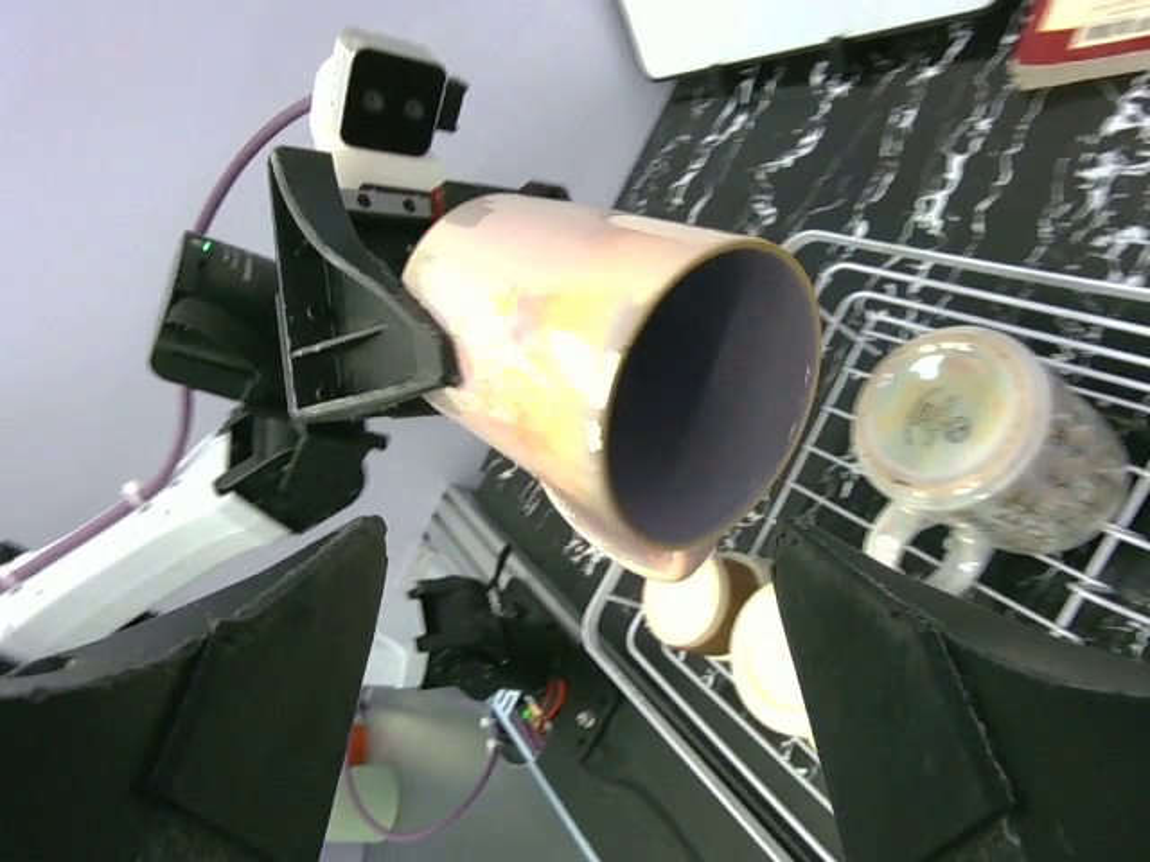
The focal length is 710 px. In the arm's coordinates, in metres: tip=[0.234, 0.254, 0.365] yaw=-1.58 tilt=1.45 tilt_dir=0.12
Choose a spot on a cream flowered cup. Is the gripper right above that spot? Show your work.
Cream flowered cup: pixel (604, 395)
Where the gripper would land: (1074, 709)
Gap right in the image ~ 0.012 m (measured parallel to the ground, though from here the point appears left of the landing spot)
Gap up in the image ~ 0.027 m
Image right, in the arm's axes = (cos(yaw), sin(yaw)) = (cos(-1.58), sin(-1.58)) = (-0.009, -1.000)
Image up, in the arm's axes = (-sin(yaw), cos(yaw)) = (1.000, -0.009)
Move = gap right * image right + gap up * image up = 0.012 * (-0.009, -1.000) + 0.027 * (1.000, -0.009) = (0.027, -0.012) m
Target = tip + move = (0.234, 0.254) + (0.027, -0.012) = (0.261, 0.242) m
Distance to move = sqrt(0.027**2 + (-0.012)**2) = 0.030 m
Lined up (within 0.02 m)? 0.030 >= 0.02, so no
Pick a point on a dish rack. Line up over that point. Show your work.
Dish rack: pixel (884, 295)
Where the gripper would land: (1074, 709)
Gap right in the image ~ -0.030 m
Gap up in the image ~ 0.291 m
Image right, in the arm's axes = (cos(yaw), sin(yaw)) = (cos(-1.58), sin(-1.58)) = (-0.009, -1.000)
Image up, in the arm's axes = (-sin(yaw), cos(yaw)) = (1.000, -0.009)
Move = gap right * image right + gap up * image up = -0.030 * (-0.009, -1.000) + 0.291 * (1.000, -0.009) = (0.291, 0.027) m
Target = tip + move = (0.234, 0.254) + (0.291, 0.027) = (0.525, 0.281) m
Distance to move = sqrt(0.291**2 + 0.027**2) = 0.292 m
Lined up already (within 0.02 m)? 0.292 >= 0.02, so no
